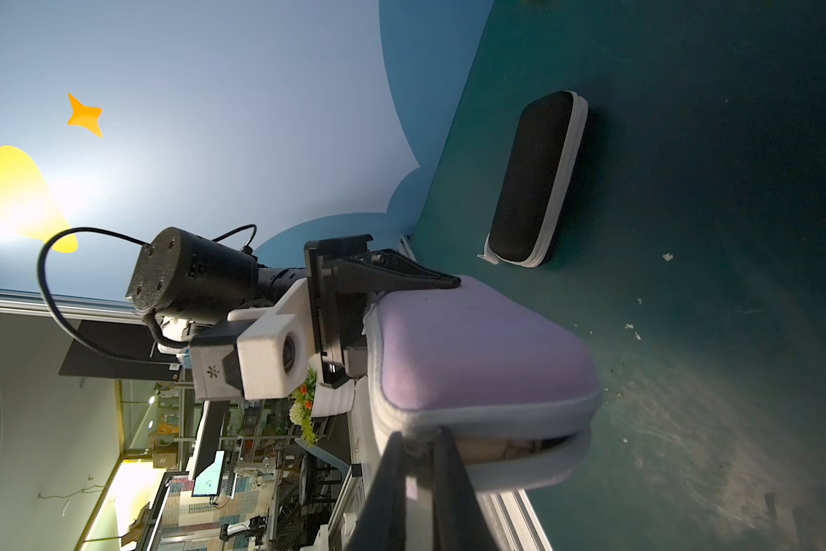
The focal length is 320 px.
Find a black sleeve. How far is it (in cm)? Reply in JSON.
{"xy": [535, 178], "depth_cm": 34.0}
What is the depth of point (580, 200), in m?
0.327
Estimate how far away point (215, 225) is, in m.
0.708
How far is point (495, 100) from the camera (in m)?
0.512
